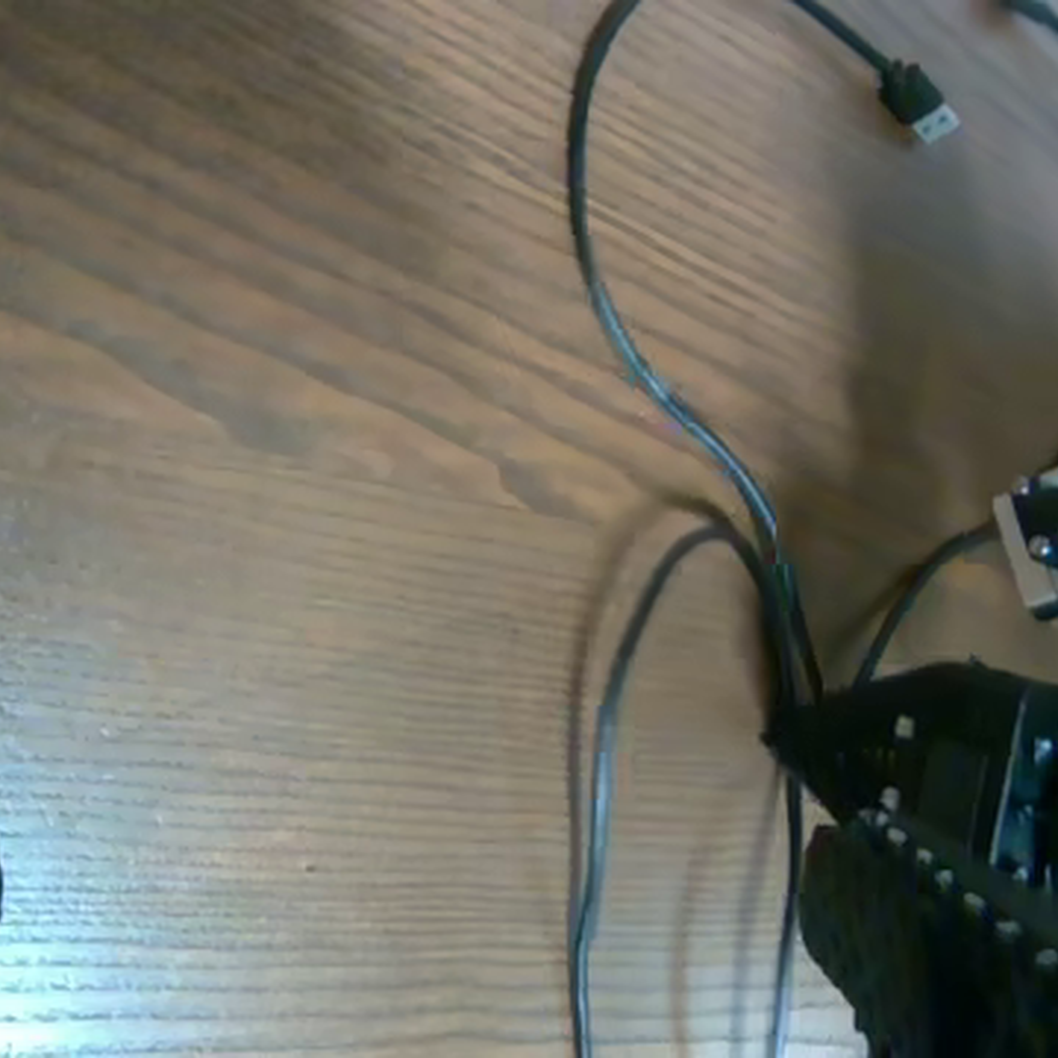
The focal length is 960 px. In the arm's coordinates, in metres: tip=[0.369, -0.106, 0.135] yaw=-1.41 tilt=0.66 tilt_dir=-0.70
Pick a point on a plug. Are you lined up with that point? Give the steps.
Plug: pixel (918, 107)
Going straight down, the gripper lands at: (83, 647)
Gap right in the image ≈ 0.286 m
Gap up in the image ≈ 0.176 m
Image right, in the arm's axes = (cos(yaw), sin(yaw)) = (cos(-1.41), sin(-1.41)) = (0.160, -0.987)
Image up, in the arm's axes = (-sin(yaw), cos(yaw)) = (0.987, 0.160)
Move = gap right × image right + gap up × image up = 0.286 × (0.160, -0.987) + 0.176 × (0.987, 0.160) = (0.219, -0.254) m
Goal = tip + move = (0.369, -0.106) + (0.219, -0.254) = (0.588, -0.360) m
Length of the move = √(0.219² + (-0.254)²) = 0.335 m
Lined up (within 0.02 m)? 0.335 ≥ 0.02, so no
